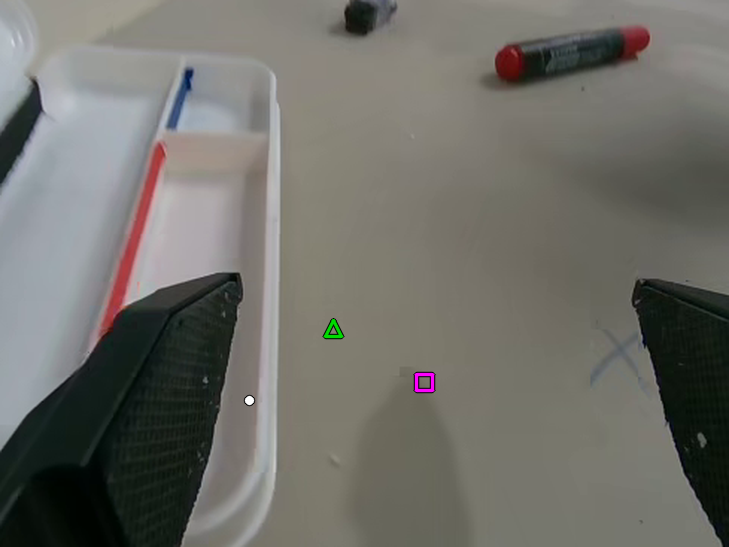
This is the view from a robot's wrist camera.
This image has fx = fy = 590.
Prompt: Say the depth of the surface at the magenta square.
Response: 5.9in

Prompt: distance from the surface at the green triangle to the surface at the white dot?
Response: 1.2in

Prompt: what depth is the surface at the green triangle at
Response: 6.3in

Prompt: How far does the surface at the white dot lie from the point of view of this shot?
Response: 5.4in

